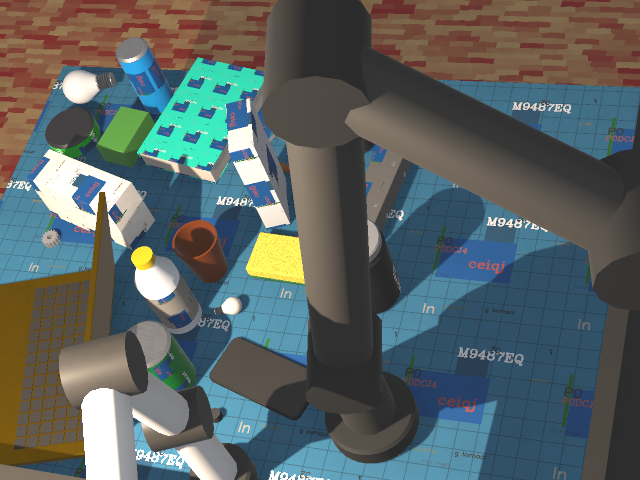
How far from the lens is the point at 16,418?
168.1cm

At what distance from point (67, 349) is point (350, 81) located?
1.421 ft

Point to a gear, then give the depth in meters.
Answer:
(51, 238), 1.851 meters

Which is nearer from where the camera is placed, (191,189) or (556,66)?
(191,189)

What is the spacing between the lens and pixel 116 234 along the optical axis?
1.794 m

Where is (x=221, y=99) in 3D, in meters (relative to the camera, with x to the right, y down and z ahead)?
(-0.156, -0.223, 1.897)

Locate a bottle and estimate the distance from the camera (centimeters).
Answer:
(165, 291), 162.1 centimeters

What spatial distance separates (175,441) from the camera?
1.383 m

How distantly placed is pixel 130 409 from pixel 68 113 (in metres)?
0.899

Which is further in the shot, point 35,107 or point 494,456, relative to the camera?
point 35,107

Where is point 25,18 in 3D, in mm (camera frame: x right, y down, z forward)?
(-864, -650, 3505)

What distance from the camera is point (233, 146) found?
5.333 feet

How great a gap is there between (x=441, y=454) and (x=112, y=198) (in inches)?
24.08

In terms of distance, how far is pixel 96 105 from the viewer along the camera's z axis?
2.006 meters

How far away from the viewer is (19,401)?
1.695 meters

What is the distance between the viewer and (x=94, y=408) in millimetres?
1159

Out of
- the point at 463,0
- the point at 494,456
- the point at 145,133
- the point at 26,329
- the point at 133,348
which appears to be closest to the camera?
the point at 133,348

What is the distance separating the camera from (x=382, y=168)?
173.6 centimetres

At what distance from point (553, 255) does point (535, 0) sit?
157.5 centimetres
